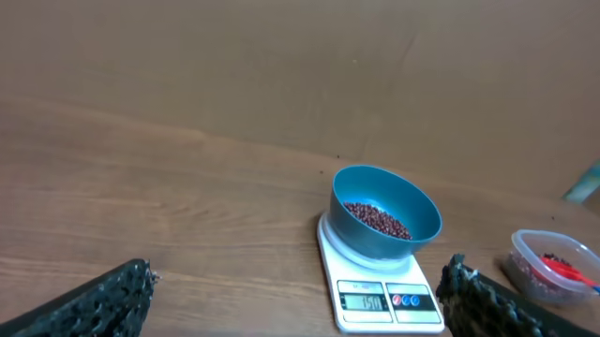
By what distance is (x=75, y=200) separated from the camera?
16.58 inches

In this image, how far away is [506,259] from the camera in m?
0.54

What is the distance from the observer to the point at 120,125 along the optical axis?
0.60 metres

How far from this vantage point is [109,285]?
0.08 meters

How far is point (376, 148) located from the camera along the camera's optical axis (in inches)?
29.27

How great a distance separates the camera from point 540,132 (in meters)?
0.77

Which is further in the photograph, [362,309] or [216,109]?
[216,109]

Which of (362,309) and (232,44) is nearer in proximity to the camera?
(362,309)

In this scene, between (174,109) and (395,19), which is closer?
(395,19)

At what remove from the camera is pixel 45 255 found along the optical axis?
0.35 m

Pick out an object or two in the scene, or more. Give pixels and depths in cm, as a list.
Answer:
- bowl (412, 202): 50.3 cm

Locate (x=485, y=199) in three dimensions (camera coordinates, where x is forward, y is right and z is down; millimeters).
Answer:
(768, 466, 77)

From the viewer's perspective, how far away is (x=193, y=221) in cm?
45.0

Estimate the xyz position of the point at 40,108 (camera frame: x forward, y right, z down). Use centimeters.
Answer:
(58.1, -50.2, -11.8)

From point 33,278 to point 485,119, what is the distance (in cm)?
86.9

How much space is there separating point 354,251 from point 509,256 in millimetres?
313

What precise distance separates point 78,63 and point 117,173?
10.18 inches

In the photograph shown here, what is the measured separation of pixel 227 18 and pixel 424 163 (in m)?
0.57
